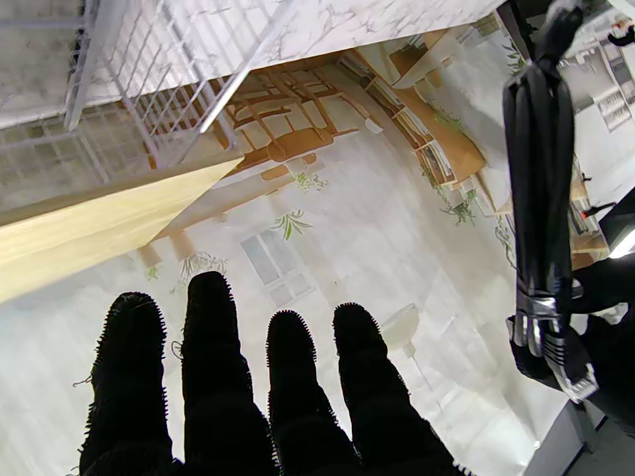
Prompt: Which of point 290,168 and point 181,318 is the camera farther from?
Response: point 290,168

Prompt: If I'm looking through this camera, how far away is point 149,252 in inches? Leave out the unit.
Response: 24.1

Prompt: Is point 299,133 more in the foreground than point 40,417?
Response: No

